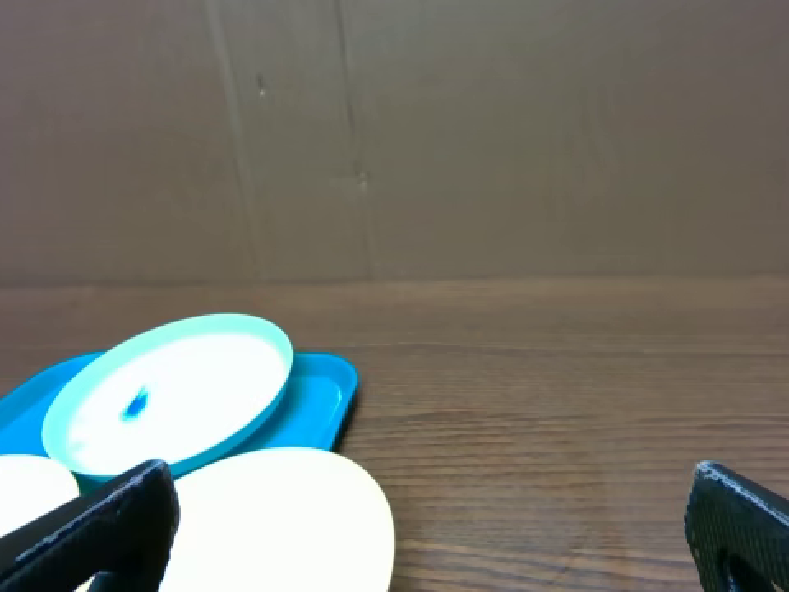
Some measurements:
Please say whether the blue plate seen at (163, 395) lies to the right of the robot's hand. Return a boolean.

False

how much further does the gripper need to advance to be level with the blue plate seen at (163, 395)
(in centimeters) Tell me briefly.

Still 29.6 centimeters.

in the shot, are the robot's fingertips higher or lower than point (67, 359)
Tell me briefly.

In the shot, the robot's fingertips appear lower than point (67, 359).

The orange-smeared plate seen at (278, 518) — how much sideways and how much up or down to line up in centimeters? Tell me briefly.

The offset is 9.0 centimeters left and 18.0 centimeters down.

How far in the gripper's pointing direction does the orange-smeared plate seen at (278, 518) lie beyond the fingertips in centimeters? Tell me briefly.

15.8 centimeters more.

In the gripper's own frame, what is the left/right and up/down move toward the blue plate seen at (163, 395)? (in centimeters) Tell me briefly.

Shift 22.5 centimeters left and 19.1 centimeters down.

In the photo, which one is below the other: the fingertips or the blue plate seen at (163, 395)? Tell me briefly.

The fingertips appear below the blue plate seen at (163, 395) in the photo.

